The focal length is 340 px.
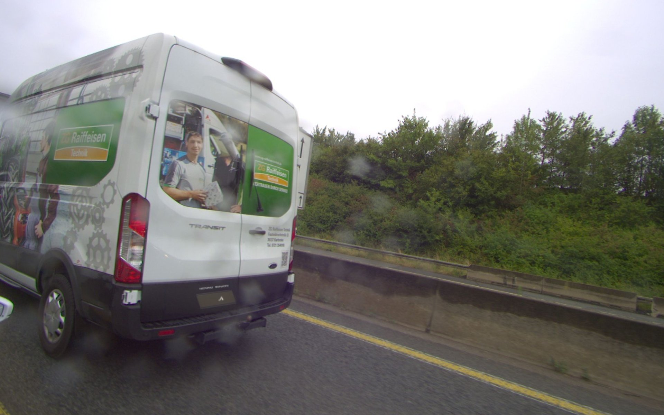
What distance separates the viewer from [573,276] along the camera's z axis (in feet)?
69.3

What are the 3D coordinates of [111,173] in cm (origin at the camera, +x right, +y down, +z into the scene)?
(-168, -32, 258)

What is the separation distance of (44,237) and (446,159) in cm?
3094

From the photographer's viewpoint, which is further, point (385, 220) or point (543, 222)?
point (385, 220)

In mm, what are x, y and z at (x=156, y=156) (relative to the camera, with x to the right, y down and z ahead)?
(-1264, -416, 2430)

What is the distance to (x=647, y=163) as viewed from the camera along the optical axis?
26.1 metres

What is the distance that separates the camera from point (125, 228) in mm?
2425

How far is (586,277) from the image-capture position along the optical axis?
850 inches

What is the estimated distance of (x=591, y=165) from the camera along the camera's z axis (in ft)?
94.5

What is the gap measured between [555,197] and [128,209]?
1289 inches

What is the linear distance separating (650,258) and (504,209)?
11.0 m

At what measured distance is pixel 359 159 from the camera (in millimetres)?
35611

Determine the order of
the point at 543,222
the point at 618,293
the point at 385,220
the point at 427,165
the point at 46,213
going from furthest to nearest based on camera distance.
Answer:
1. the point at 427,165
2. the point at 385,220
3. the point at 543,222
4. the point at 618,293
5. the point at 46,213

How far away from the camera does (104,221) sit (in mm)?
2580

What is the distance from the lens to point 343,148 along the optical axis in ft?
125

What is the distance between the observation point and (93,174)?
2.73 meters

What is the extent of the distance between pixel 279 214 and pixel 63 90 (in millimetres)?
2337

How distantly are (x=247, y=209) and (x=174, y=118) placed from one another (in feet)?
3.09

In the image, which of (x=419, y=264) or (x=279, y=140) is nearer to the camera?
(x=279, y=140)

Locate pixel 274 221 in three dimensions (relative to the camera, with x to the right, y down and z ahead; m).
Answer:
(-0.59, 0.05, 3.41)

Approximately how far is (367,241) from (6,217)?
89.0 ft

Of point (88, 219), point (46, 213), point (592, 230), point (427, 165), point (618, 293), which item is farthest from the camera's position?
point (427, 165)

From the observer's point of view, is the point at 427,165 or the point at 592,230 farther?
the point at 427,165
